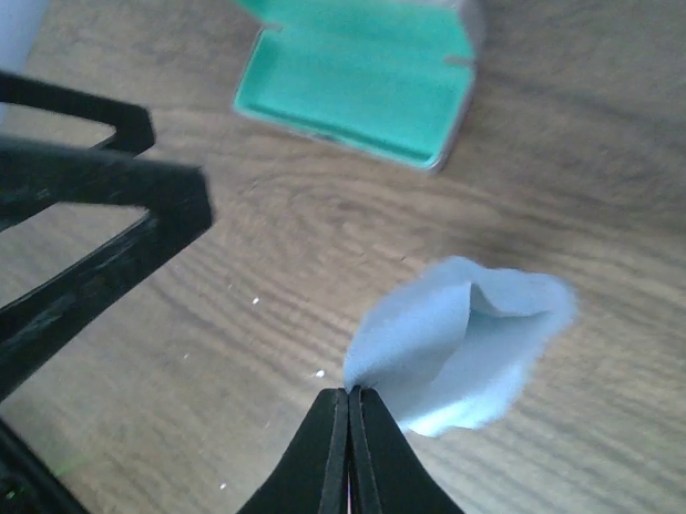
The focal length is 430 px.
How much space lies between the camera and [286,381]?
0.935 feet

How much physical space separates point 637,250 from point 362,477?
8.51 inches

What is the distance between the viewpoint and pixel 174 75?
36.0 centimetres

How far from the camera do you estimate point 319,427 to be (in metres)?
0.073

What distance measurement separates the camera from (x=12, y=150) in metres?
0.075

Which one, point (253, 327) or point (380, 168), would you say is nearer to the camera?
point (380, 168)

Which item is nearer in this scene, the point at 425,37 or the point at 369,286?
the point at 425,37

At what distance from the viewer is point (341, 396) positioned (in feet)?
0.292

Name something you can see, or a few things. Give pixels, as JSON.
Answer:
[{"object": "light blue cloth", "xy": [466, 346]}]

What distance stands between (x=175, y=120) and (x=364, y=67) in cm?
16.6

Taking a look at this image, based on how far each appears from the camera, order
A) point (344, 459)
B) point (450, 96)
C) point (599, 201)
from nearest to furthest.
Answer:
1. point (344, 459)
2. point (599, 201)
3. point (450, 96)

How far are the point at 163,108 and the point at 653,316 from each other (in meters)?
0.372

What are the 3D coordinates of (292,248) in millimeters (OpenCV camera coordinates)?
(-35, -6, 296)

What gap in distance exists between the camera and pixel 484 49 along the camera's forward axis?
0.260 meters

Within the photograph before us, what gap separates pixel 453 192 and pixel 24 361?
0.730 feet

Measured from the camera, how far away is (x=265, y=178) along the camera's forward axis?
1.021 ft

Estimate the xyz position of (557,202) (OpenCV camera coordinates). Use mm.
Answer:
(117, -30, 234)

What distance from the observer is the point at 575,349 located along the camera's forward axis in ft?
0.730
